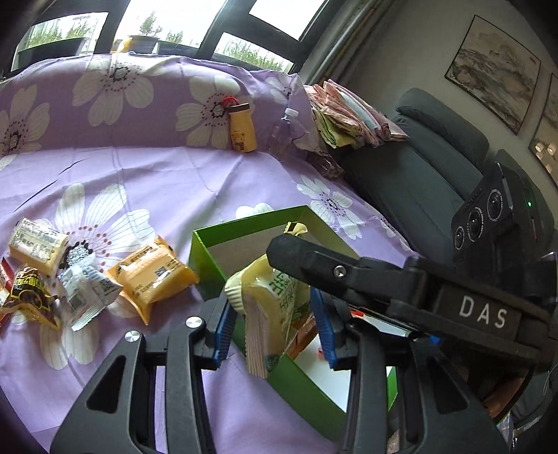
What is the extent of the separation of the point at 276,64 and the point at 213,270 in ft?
4.914

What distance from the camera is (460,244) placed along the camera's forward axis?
0.117 metres

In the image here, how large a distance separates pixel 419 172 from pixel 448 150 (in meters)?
0.248

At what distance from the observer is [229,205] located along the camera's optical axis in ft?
1.214

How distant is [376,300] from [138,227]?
0.294 m

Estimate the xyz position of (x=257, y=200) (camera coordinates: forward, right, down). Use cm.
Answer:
(42.0, -4.3, -5.6)

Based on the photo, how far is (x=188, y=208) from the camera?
314 millimetres

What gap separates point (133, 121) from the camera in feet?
1.211

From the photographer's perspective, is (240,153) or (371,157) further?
(371,157)

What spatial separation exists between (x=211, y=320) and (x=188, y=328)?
0.011 metres

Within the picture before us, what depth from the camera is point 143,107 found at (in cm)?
36.9

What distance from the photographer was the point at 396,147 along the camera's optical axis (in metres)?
0.810

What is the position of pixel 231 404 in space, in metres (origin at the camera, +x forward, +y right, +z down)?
(0.148, -0.046, 0.166)

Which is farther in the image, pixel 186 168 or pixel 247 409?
pixel 186 168

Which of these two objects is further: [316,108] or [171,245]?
[316,108]

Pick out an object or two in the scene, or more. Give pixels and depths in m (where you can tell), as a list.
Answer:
- yellow bottle (242, 131): 0.536 m
- green box (199, 258): 0.208 m
- clear bottle (284, 136)
- pale bar (36, 244)
- dark chair (419, 174): 0.745 m
- orange-yellow packet (153, 276): 0.189 m

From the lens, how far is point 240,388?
0.165 metres

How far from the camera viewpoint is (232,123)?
529mm
